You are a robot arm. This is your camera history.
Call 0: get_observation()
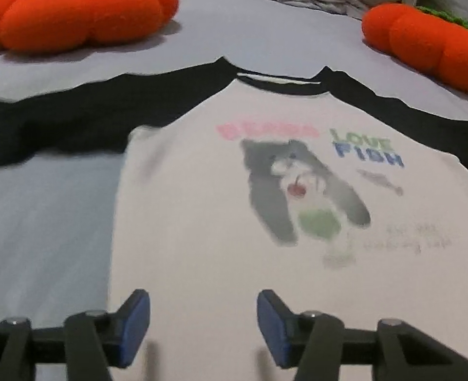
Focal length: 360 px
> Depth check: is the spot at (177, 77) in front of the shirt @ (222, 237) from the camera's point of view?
no
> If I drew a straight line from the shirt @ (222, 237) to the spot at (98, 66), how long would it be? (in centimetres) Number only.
32.6
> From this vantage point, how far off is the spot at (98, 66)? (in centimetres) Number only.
44.0
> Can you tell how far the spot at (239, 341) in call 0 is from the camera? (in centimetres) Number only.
18.6
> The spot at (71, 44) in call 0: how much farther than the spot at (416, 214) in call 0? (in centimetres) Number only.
15.5
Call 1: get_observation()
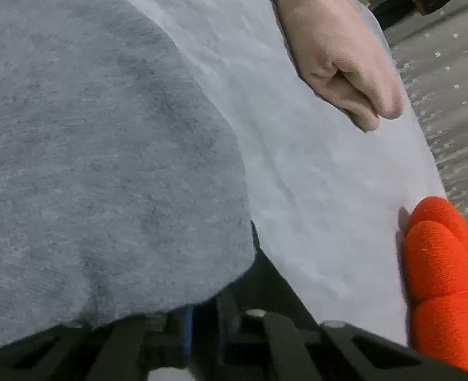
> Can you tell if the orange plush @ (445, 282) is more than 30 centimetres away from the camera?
yes
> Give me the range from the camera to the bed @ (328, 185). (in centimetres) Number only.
37.6
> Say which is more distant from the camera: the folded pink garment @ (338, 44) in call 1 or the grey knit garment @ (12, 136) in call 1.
folded pink garment
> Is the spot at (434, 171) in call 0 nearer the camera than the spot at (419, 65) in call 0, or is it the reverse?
spot at (434, 171) in call 0
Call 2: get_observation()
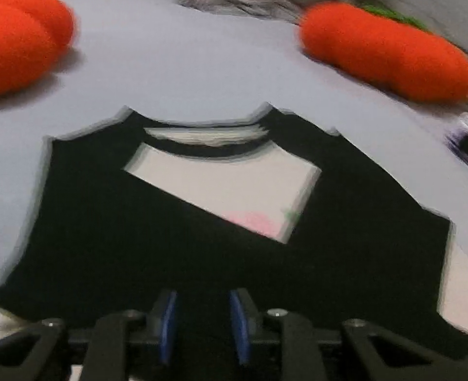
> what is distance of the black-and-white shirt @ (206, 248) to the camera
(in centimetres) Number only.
23.4
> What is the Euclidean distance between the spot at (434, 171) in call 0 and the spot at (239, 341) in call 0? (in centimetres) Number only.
31.0
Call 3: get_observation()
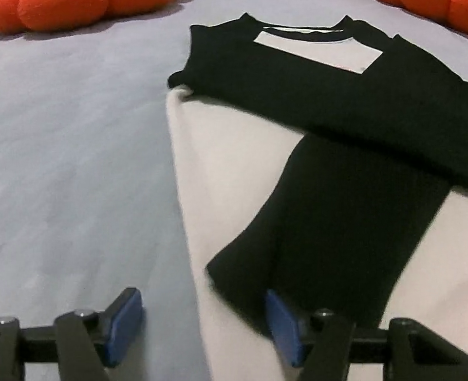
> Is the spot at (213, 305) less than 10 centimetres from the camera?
no
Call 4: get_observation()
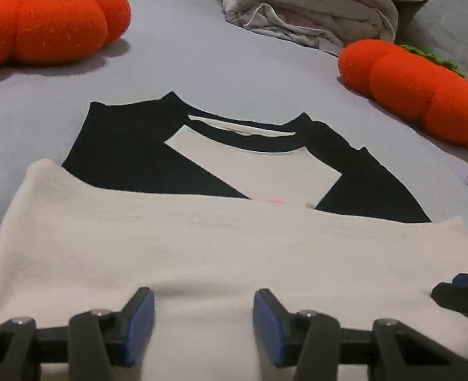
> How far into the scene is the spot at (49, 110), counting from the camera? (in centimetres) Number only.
30.5
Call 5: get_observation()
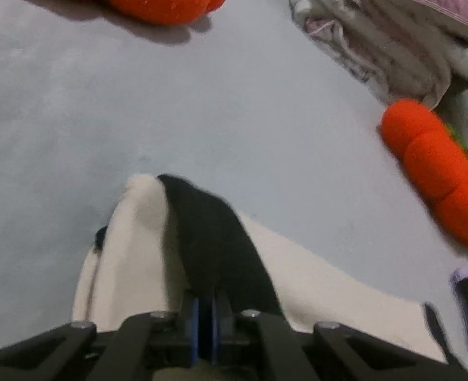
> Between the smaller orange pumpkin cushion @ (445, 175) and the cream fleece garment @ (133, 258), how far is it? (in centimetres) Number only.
61.7
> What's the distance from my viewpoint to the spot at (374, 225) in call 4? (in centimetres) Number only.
28.8
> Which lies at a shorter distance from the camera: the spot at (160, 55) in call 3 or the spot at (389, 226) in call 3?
spot at (389, 226) in call 3
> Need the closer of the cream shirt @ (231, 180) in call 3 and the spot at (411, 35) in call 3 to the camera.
cream shirt @ (231, 180) in call 3
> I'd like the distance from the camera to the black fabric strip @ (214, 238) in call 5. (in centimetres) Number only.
17.1
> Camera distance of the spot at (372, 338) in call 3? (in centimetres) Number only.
9.0
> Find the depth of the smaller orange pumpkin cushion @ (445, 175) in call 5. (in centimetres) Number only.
59.6
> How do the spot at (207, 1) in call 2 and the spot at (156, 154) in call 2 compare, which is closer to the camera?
spot at (156, 154) in call 2
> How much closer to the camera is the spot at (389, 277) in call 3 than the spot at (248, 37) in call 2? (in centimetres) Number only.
54.6
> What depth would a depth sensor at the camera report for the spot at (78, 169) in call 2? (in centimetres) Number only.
26.4
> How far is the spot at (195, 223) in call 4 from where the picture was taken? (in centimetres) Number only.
21.8
